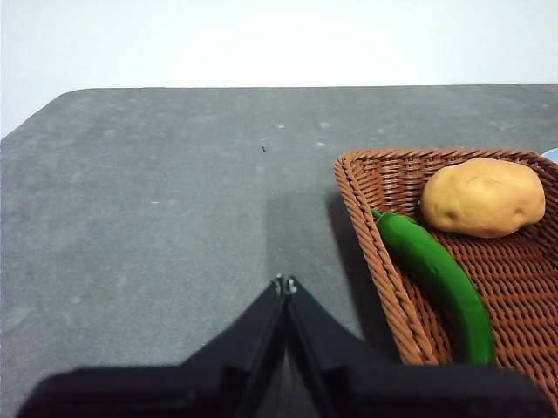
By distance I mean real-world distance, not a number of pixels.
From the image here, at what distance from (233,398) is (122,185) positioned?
0.400 metres

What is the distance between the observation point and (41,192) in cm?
40.5

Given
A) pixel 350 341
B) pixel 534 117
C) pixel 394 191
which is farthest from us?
pixel 534 117

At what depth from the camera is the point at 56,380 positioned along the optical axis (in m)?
0.055

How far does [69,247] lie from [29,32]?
1.706ft

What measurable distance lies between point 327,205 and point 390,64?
46.8 centimetres

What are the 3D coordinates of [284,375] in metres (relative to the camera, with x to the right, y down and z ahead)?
(-0.001, 0.101, 0.240)

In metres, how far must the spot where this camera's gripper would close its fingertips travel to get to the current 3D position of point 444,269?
0.160

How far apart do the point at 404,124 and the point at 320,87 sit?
22.0 cm

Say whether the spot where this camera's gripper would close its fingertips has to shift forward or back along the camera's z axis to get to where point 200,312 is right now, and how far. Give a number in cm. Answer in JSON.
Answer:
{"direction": "forward", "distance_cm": 14.3}

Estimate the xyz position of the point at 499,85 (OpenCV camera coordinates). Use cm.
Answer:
(41.6, -24.2, 77.6)

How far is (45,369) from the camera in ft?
0.773

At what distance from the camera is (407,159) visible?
0.358 meters

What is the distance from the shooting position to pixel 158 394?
0.172ft

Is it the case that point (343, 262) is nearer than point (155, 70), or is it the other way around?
point (343, 262)

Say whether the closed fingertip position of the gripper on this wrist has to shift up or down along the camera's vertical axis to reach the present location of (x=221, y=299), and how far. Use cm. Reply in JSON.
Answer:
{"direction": "down", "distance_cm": 3.8}

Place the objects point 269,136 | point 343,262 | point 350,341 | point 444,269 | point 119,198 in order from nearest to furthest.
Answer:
point 350,341 → point 444,269 → point 343,262 → point 119,198 → point 269,136

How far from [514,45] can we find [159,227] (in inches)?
29.56

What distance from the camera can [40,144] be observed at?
1.661ft

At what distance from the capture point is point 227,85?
2.413 feet

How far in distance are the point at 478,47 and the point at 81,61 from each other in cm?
71.8

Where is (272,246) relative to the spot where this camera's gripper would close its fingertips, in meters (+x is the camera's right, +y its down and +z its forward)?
(-0.011, 0.004, 0.207)

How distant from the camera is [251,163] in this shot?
1.548 ft

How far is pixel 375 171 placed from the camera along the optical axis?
1.171 ft

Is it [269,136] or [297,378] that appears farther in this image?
[269,136]

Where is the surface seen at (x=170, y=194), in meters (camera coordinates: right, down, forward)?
(-0.118, -0.015, 0.407)

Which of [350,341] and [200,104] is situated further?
[200,104]
